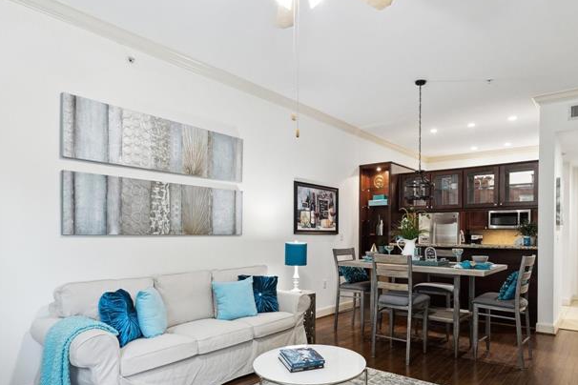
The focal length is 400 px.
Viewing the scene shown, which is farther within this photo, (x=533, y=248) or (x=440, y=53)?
(x=533, y=248)

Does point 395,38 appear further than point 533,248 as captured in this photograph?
No

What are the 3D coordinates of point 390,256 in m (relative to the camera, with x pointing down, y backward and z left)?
(0.65, -3.85, -1.02)

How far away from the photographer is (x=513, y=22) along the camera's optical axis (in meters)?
3.27

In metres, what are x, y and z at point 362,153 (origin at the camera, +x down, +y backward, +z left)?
(-0.61, -6.78, -1.27)

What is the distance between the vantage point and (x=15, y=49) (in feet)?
10.2

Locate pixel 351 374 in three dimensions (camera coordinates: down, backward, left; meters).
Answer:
(1.07, -2.18, -0.37)

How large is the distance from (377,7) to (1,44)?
2576 mm

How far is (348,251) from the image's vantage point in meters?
5.22

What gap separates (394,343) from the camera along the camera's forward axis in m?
4.17

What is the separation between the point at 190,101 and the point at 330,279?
3172 millimetres

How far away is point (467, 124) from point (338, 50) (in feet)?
10.5

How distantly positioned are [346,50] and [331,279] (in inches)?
128

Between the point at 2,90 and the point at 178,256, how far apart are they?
6.05ft

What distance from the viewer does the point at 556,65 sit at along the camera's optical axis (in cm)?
400

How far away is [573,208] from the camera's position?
23.0 ft

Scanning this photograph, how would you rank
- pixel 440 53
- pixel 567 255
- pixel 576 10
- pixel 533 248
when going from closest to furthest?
pixel 576 10, pixel 440 53, pixel 533 248, pixel 567 255

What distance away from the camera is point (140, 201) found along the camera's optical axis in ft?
11.9

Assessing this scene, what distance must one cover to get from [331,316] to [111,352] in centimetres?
368

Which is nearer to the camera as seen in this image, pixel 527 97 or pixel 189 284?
pixel 189 284

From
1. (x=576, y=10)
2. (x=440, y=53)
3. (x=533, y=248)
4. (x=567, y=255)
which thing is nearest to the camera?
(x=576, y=10)

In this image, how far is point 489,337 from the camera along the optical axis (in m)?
4.14

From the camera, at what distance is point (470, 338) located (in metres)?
4.00
